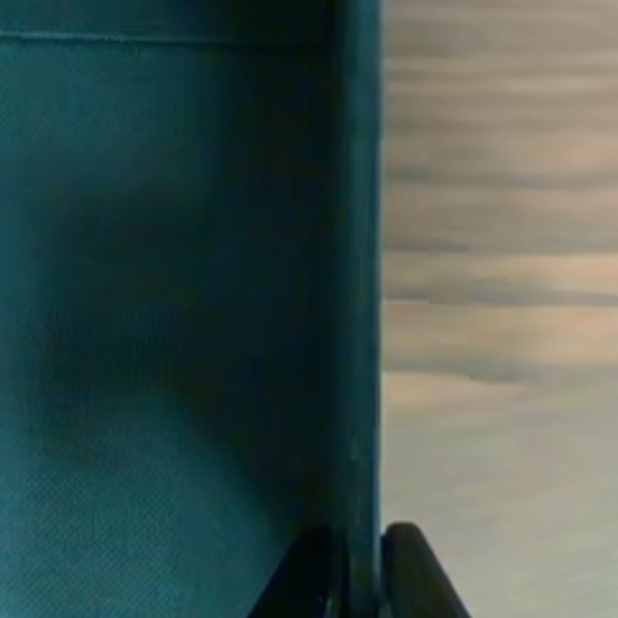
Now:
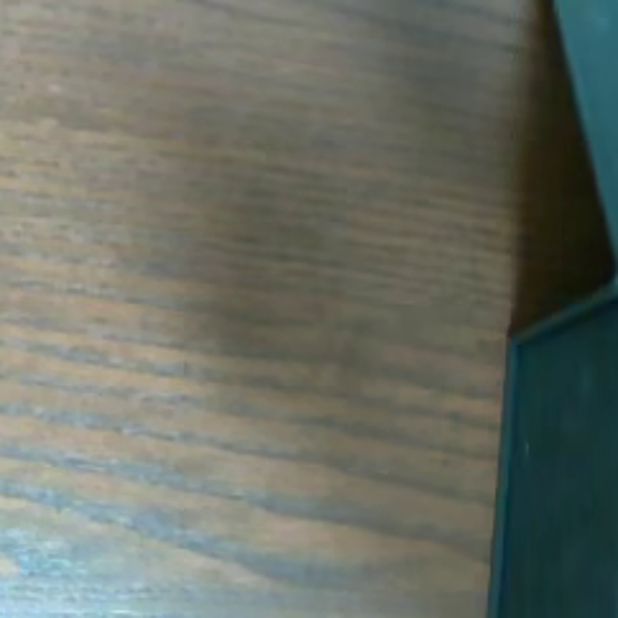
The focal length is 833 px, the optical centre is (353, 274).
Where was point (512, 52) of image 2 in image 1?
out of view
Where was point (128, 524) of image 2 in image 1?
out of view
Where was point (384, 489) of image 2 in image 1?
out of view
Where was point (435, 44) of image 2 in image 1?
out of view
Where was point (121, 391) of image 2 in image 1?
out of view
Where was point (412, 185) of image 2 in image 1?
out of view
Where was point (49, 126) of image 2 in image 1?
out of view
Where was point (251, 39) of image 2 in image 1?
out of view
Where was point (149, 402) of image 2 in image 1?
out of view
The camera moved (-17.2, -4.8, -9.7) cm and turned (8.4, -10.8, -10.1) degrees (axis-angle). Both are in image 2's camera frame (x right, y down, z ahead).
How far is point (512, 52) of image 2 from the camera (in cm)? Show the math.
Match in image 1: out of view, so can't triangulate
Estimated depth ~ 31.0 cm
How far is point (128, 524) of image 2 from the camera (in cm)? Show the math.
Match in image 1: out of view, so can't triangulate
Estimated depth ~ 24.9 cm
